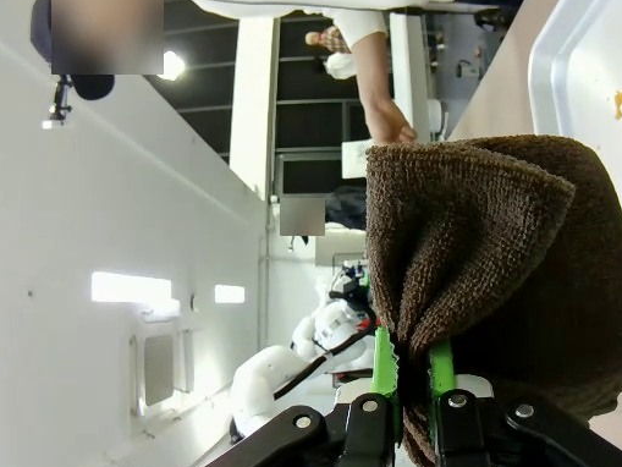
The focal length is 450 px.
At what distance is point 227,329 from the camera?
183.09 inches

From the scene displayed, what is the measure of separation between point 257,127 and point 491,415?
6.431 metres

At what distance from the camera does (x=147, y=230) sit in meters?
3.099

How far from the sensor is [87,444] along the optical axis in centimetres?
211.6

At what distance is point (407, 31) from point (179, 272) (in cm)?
258.4

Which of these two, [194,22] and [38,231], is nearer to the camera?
[38,231]

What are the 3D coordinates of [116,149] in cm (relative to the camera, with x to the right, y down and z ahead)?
(-126.8, -53.8, 268.8)

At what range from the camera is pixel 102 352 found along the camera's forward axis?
7.914ft

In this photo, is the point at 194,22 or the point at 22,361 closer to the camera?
the point at 22,361

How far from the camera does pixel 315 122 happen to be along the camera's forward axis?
6609 mm

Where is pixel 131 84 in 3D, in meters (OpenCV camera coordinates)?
(-1.265, -1.031, 2.841)

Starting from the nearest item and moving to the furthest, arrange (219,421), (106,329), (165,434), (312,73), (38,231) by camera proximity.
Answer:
1. (38,231)
2. (106,329)
3. (165,434)
4. (219,421)
5. (312,73)

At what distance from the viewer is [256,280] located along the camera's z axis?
18.965 feet

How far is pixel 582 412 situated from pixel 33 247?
2296mm

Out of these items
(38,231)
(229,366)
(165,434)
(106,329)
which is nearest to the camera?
(38,231)

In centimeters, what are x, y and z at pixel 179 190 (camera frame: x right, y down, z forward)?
(-112.0, -36.4, 366.1)

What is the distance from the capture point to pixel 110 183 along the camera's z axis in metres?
2.625

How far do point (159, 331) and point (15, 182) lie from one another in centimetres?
171.3

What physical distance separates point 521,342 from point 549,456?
0.053 metres

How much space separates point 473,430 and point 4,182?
2.176m

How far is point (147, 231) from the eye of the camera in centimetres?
309.8

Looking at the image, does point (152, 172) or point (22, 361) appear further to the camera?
point (152, 172)

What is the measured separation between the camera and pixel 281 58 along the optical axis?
6.669 meters
